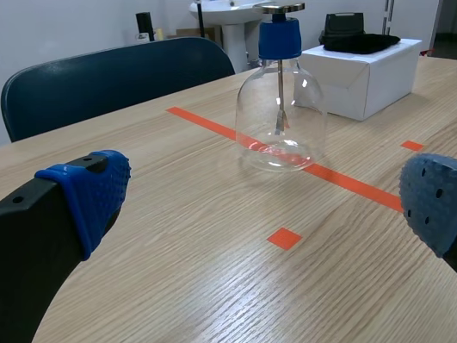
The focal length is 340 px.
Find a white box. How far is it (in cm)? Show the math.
Pixel: (360, 84)
Endpoints: (360, 55), (366, 118)
Size in the image = √((366 - 360)² + (118 - 55)²) = 63 px
Physical size ≈ 8.0 cm
Distance from the camera = focal length × physical size / size in the image = 340 × 8.0 / 63 = 43.2 cm
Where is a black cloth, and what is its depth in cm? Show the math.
Pixel: (363, 43)
Endpoints: (325, 43), (394, 43)
Size in the image = 394 - 325 = 69 px
Physical size ≈ 9.3 cm
Distance from the camera = focal length × physical size / size in the image = 340 × 9.3 / 69 = 45.8 cm
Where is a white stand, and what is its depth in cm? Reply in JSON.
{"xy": [233, 33], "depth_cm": 232.2}
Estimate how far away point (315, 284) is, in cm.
22.0
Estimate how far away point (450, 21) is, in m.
3.498
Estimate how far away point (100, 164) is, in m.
0.095
